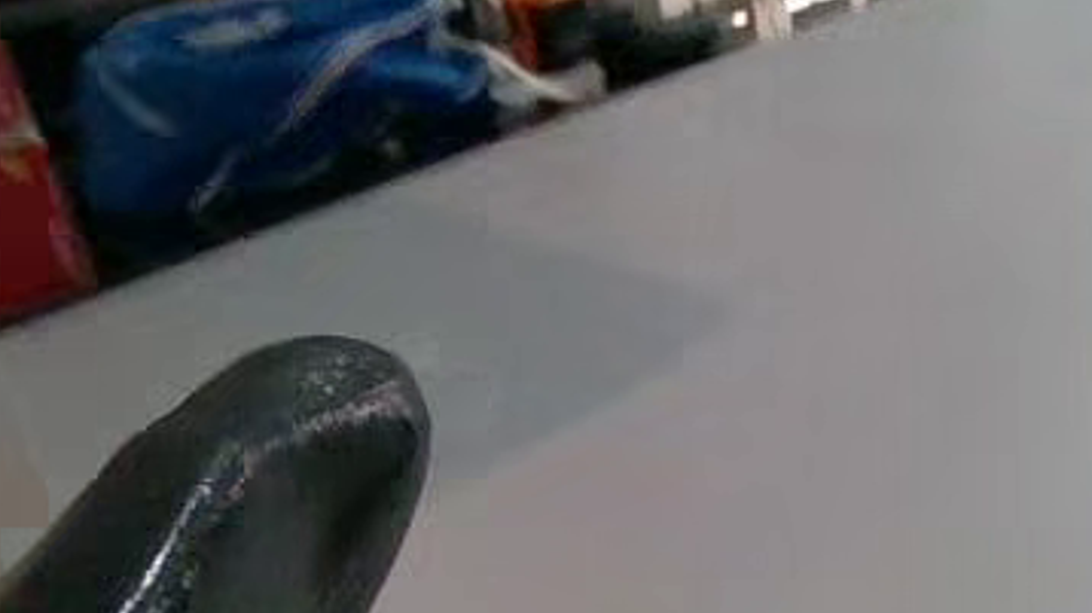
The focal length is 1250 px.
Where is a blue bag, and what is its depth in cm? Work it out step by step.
Location: (239, 93)
Edge pixels: (79, 135), (449, 42)
Span in the image = sqrt((449 - 79)^2 + (135 - 42)^2) = 382 px
Physical span ≈ 27.6 cm
Distance = focal length * physical span / span in the image = 1250 * 27.6 / 382 = 90.3 cm
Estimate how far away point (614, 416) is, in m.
0.51
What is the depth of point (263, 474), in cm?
7.4
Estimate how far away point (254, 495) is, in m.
0.07
